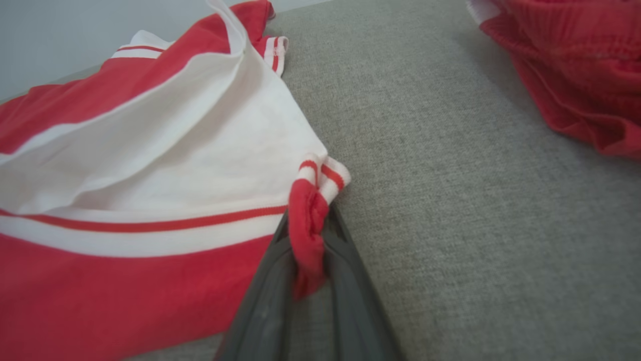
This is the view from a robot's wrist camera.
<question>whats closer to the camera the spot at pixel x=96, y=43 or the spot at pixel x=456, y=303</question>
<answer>spot at pixel x=456, y=303</answer>
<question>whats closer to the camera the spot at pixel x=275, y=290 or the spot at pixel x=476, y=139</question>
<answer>spot at pixel x=275, y=290</answer>
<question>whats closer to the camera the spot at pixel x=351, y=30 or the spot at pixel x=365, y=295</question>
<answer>spot at pixel x=365, y=295</answer>
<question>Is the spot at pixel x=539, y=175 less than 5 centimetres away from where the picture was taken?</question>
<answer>no</answer>
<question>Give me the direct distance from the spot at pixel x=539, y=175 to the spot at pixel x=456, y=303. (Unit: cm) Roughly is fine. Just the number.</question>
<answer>6</answer>
